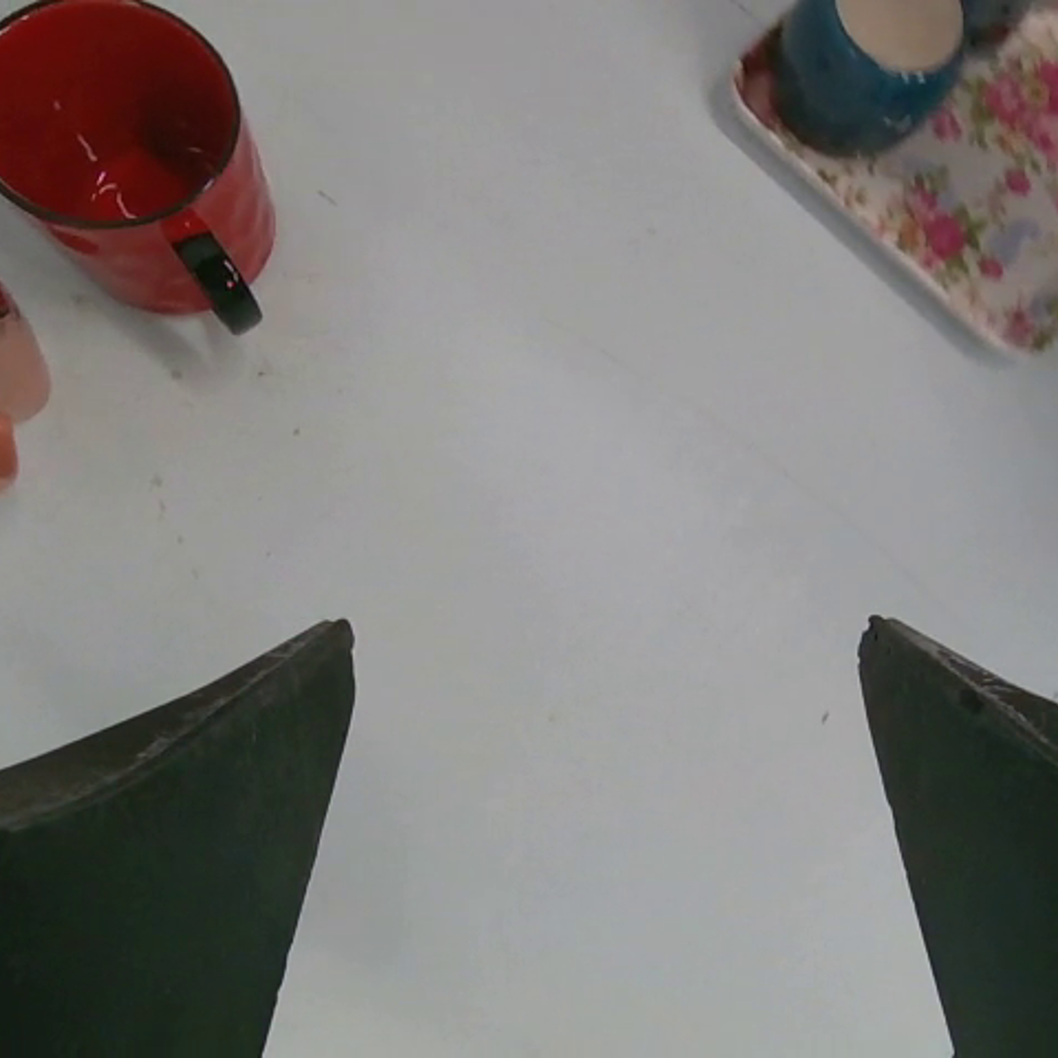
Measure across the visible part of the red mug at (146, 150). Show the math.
Real size: about 8.5 cm
Opposite edges: (62, 243), (225, 64)
Size in pixels = sqrt((225 - 62)^2 + (243 - 64)^2) = 242 px
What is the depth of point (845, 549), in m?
0.409
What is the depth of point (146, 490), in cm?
35.3
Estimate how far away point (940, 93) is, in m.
0.398
